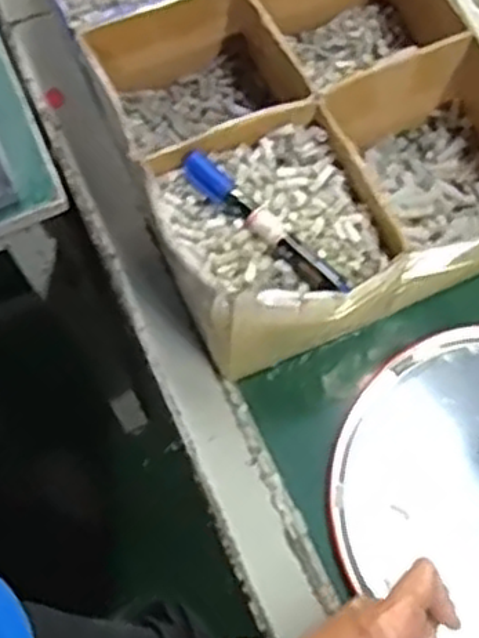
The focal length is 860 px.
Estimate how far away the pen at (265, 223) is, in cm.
56.5
